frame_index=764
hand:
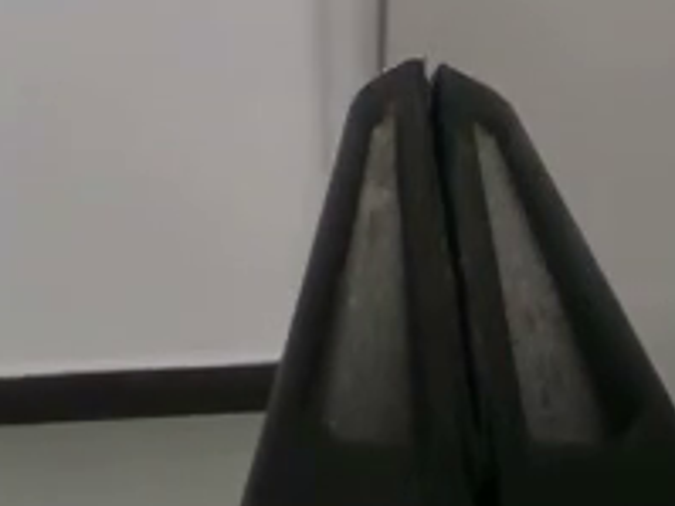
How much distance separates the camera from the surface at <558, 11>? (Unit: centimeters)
53.8
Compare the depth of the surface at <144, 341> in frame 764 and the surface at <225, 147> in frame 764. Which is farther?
surface at <144, 341> in frame 764
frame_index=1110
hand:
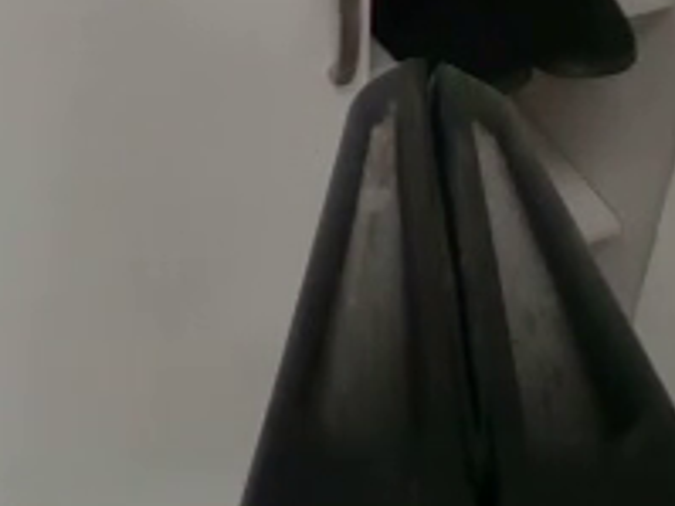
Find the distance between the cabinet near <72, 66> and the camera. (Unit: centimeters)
51.7
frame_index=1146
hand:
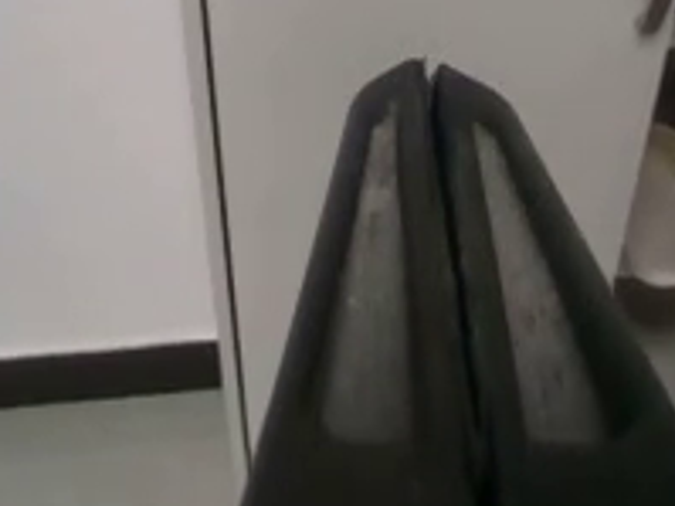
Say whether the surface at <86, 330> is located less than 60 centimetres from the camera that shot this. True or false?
false
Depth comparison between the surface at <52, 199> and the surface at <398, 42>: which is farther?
surface at <52, 199>
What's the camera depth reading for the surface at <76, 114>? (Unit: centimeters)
101.1
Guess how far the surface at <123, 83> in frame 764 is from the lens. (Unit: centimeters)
94.0
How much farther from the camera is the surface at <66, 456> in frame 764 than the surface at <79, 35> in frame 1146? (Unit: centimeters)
26.9
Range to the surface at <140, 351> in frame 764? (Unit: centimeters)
118.9
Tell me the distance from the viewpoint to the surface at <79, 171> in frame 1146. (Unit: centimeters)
106.1
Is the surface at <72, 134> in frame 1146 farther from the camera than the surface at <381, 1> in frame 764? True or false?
true
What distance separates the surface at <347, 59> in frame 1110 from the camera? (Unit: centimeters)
56.8
